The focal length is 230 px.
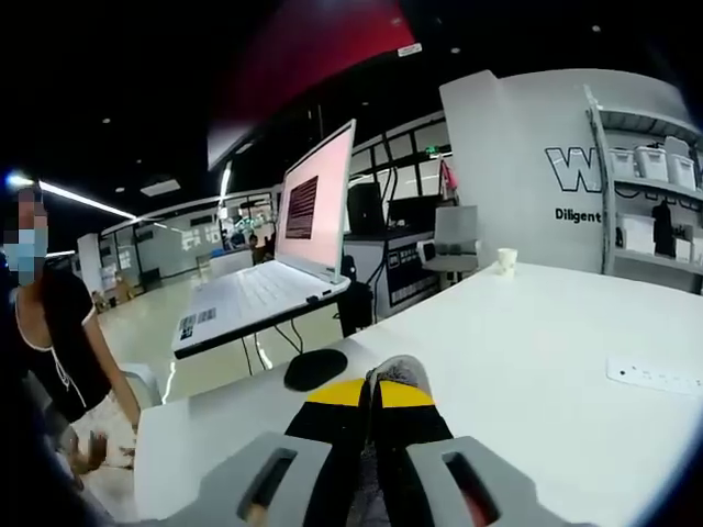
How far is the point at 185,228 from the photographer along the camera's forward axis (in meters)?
4.574

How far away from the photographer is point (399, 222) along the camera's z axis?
9.878 ft

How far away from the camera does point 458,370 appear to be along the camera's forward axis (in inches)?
11.45

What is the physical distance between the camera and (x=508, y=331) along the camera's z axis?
360 millimetres

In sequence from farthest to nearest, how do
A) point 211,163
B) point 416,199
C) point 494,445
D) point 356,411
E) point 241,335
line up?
1. point 416,199
2. point 211,163
3. point 241,335
4. point 494,445
5. point 356,411

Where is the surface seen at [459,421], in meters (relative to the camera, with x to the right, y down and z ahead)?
(0.106, 0.162, 0.203)

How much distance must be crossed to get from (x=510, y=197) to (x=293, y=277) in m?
2.406

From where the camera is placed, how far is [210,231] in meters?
4.973

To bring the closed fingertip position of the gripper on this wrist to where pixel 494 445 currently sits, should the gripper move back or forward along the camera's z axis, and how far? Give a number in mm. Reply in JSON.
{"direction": "forward", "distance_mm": 29}

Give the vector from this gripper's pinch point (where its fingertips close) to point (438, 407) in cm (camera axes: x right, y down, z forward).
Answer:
(7.7, 10.2, 10.4)

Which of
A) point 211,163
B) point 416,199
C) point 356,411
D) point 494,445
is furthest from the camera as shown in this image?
point 416,199

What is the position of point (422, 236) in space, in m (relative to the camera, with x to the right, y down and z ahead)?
(0.577, -0.377, 2.224)

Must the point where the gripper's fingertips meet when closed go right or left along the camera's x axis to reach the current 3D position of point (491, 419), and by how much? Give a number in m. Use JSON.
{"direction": "right", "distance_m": 0.130}

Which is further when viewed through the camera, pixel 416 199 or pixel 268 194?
pixel 268 194

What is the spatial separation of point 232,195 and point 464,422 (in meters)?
6.497

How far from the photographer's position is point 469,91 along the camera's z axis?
5.871 feet

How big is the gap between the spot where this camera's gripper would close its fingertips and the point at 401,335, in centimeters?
30.1

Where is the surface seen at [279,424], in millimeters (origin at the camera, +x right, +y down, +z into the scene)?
(-103, 182, 226)

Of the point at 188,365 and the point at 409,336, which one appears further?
the point at 188,365

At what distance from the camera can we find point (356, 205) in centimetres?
256.0

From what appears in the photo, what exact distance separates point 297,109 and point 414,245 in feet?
6.536

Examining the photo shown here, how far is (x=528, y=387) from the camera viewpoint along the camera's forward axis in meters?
0.218

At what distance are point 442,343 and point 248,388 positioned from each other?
0.324 m

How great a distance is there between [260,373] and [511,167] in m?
2.602

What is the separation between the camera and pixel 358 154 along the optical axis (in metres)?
4.363

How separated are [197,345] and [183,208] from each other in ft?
20.820

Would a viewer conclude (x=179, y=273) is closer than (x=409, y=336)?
No
